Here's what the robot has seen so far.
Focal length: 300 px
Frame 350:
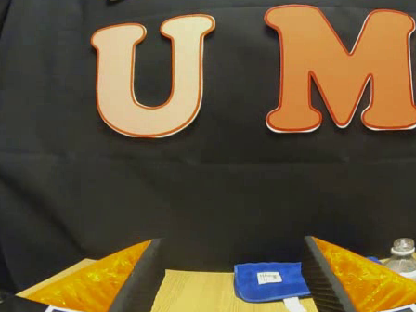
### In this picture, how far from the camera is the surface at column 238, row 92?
Approximately 623 millimetres

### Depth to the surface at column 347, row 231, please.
Approximately 613 millimetres

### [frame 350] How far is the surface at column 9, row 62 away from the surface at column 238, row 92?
Approximately 618 millimetres

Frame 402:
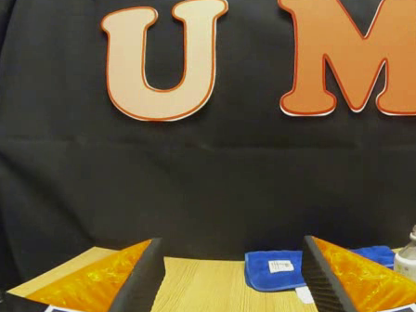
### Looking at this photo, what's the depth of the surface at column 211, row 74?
Approximately 617 millimetres

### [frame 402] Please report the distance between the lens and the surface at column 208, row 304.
Approximately 497 millimetres

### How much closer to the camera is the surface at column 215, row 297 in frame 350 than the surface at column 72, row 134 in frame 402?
99 millimetres

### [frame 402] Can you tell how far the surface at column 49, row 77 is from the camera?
Approximately 650 millimetres

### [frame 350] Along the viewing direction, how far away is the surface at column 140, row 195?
Approximately 678 millimetres

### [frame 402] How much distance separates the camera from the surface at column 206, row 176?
Approximately 654 millimetres

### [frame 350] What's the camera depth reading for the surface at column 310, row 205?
Approximately 622 millimetres

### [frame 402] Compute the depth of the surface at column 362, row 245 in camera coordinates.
Approximately 606 millimetres

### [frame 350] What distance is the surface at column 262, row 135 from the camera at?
Approximately 624 millimetres

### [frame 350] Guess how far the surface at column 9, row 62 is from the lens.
Approximately 636 millimetres

